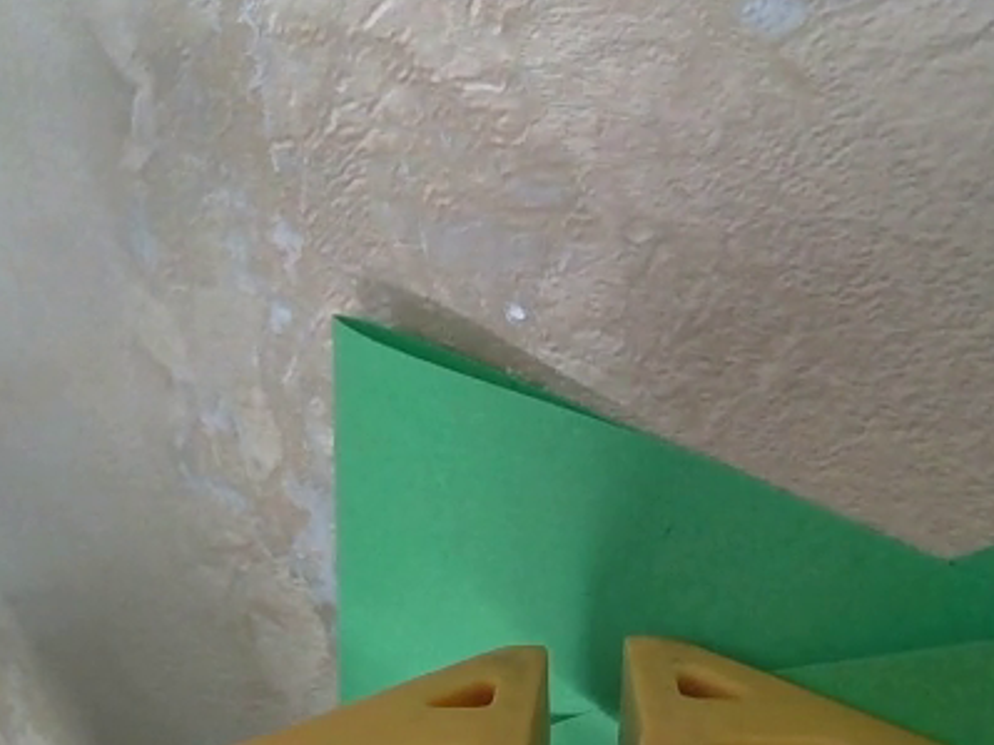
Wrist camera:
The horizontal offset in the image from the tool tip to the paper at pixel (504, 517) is 0.009 m left.
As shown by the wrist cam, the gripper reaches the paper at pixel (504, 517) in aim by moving up.
